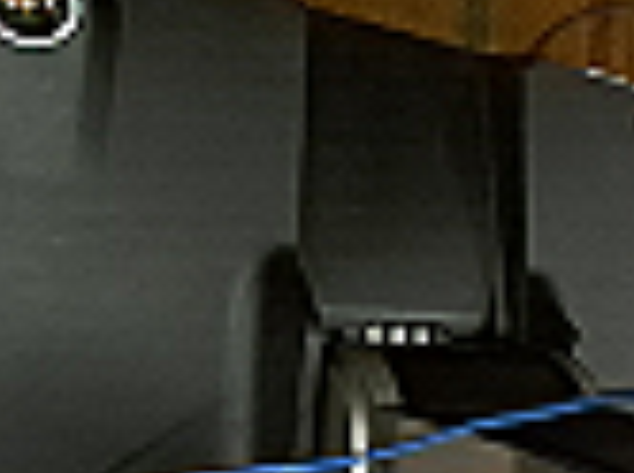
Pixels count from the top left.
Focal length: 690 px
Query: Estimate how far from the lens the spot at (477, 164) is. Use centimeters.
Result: about 55.8 cm
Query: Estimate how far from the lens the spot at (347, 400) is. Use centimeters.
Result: about 39.4 cm
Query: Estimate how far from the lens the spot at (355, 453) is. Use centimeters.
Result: about 38.3 cm
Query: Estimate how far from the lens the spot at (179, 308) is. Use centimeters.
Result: about 43.7 cm
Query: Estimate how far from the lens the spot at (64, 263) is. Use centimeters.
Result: about 42.1 cm
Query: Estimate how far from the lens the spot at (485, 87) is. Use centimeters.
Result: about 57.3 cm
